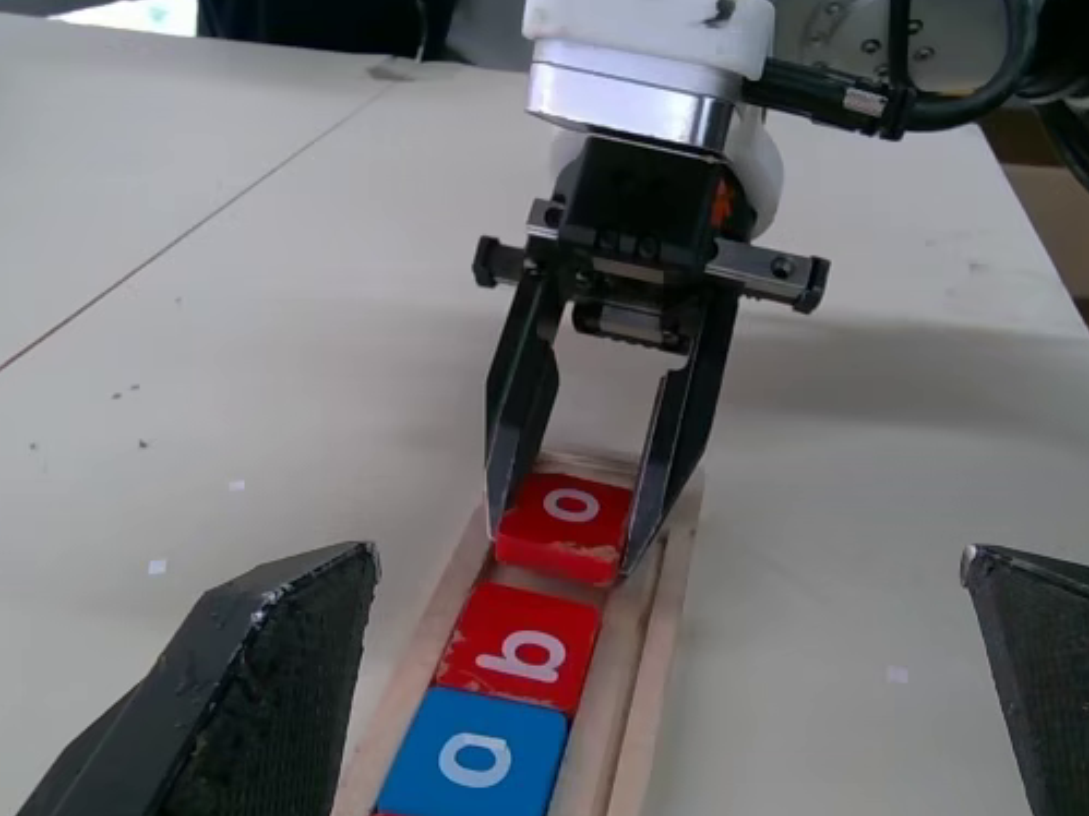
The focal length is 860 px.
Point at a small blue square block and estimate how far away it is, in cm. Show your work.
Pixel: (474, 769)
Edges: (402, 745), (553, 782)
Size in the image = √((553 − 402)² + (782 − 745)²) = 155 px
Real size ≈ 3.1 cm
Depth = focal length × real size / size in the image = 860 × 3.1 / 155 = 17.2 cm
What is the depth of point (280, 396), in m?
0.276
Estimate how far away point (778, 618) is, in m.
0.219
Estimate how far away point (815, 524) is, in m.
0.248
